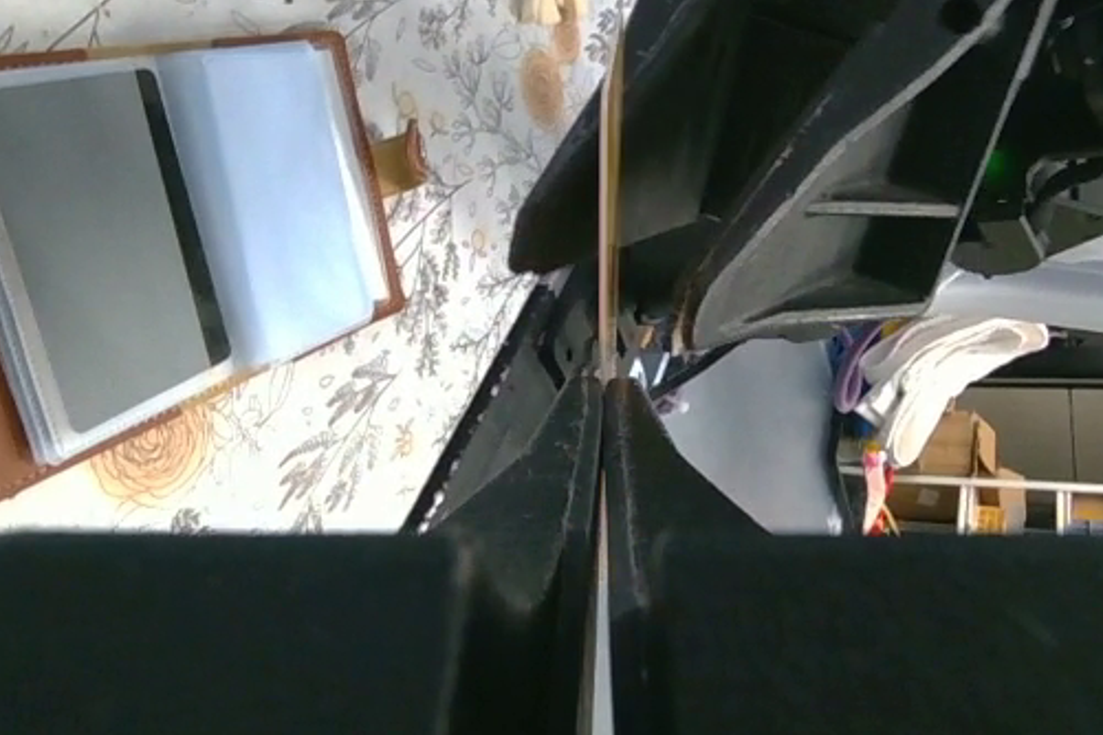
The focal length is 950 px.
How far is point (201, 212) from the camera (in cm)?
27.3
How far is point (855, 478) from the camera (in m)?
0.956
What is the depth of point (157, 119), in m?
0.260
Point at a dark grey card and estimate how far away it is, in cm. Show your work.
Pixel: (75, 157)
Endpoints: (56, 83), (146, 398)
Size in pixels = sqrt((146 - 56)^2 + (398 - 83)^2) = 328 px
Physical size: about 8.4 cm
Depth = focal length * physical size / size in pixels = 950 * 8.4 / 328 = 24.3 cm
